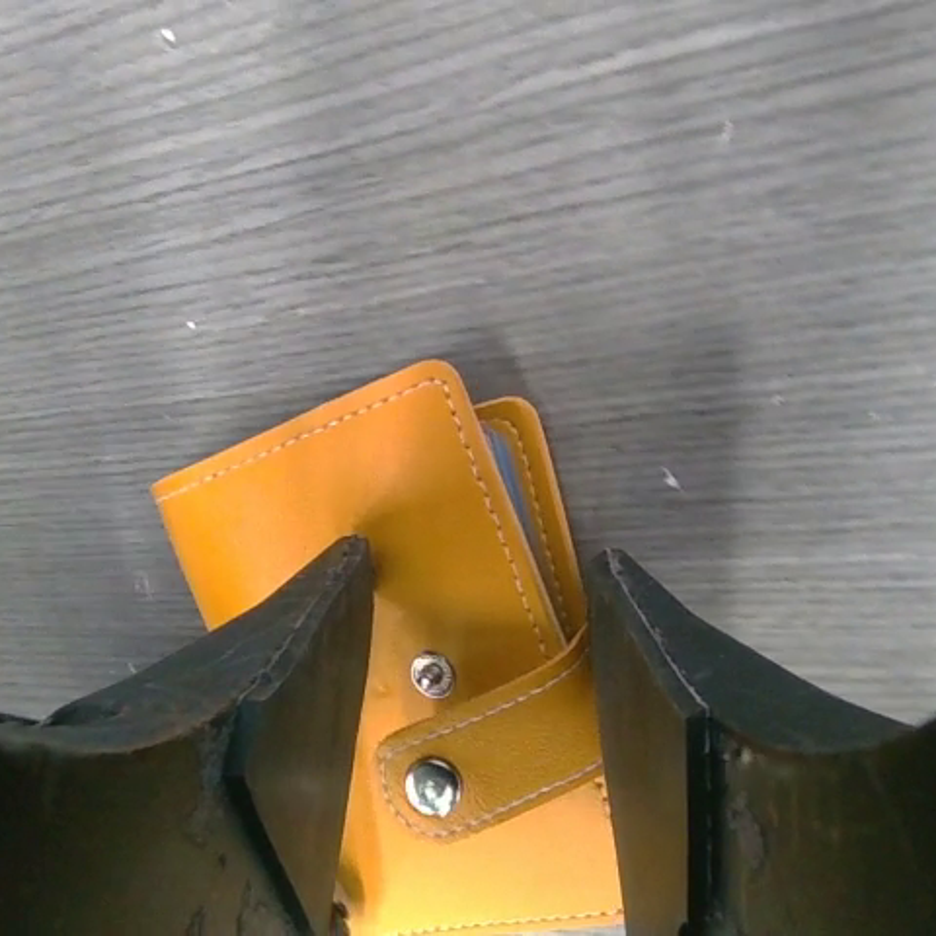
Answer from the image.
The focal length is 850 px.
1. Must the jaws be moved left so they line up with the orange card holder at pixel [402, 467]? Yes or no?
yes
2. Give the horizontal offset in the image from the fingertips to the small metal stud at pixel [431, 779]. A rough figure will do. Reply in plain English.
Roughly 8 mm to the left for the small metal stud at pixel [431, 779].
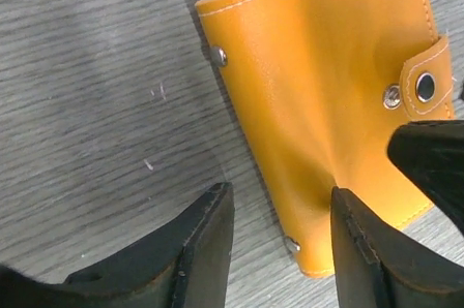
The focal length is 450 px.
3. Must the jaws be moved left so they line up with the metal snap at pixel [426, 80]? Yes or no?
no
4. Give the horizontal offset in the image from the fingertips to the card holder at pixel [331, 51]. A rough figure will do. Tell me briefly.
Roughly 17 mm to the right for the card holder.
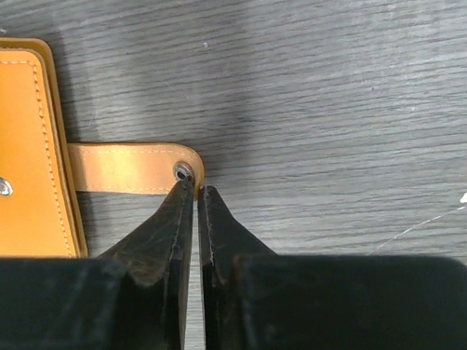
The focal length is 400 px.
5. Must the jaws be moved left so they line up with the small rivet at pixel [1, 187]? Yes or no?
yes
